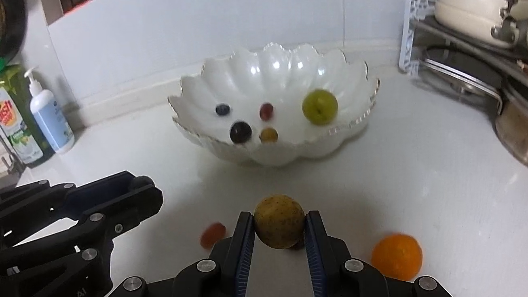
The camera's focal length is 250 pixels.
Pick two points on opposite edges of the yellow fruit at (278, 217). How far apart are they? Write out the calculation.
True size: about 2.7 cm
Edges: (278, 249), (279, 194)
Size in pixels = sqrt((279 - 278)^2 + (249 - 194)^2) = 55 px
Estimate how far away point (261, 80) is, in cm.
42.7
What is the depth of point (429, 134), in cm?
31.9
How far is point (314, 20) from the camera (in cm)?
42.3
